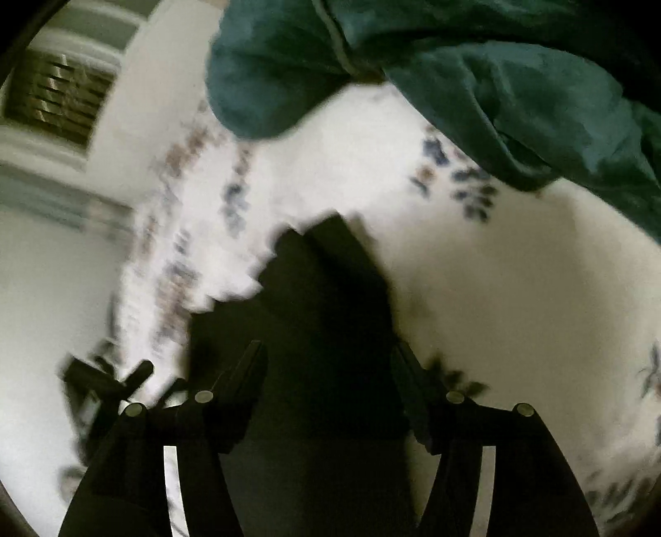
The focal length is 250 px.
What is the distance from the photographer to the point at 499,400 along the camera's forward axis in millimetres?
106

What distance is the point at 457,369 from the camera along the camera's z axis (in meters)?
0.125

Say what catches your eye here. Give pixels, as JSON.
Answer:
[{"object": "bedsheet", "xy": [517, 269]}, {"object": "barred window", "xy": [54, 95]}, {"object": "pale floor", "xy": [50, 289]}]

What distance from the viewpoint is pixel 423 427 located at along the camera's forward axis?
6.7 cm

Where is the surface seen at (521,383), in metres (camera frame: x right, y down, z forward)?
(0.106, 0.056, 0.101)

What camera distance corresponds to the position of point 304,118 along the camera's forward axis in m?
0.232

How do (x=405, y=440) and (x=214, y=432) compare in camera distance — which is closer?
(x=214, y=432)

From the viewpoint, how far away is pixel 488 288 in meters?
0.123

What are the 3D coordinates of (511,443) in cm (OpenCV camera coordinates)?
(5.5, 4.9, 5.0)

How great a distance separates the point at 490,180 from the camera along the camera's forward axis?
127 millimetres

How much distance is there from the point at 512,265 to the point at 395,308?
78mm

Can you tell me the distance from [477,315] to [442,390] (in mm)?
71

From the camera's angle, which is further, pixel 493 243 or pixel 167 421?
pixel 493 243

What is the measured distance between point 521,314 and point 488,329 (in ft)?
0.069

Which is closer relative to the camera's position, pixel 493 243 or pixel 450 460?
pixel 450 460

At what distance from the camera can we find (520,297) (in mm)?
111

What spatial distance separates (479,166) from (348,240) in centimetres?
10.5

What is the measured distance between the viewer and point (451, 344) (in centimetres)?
13.1
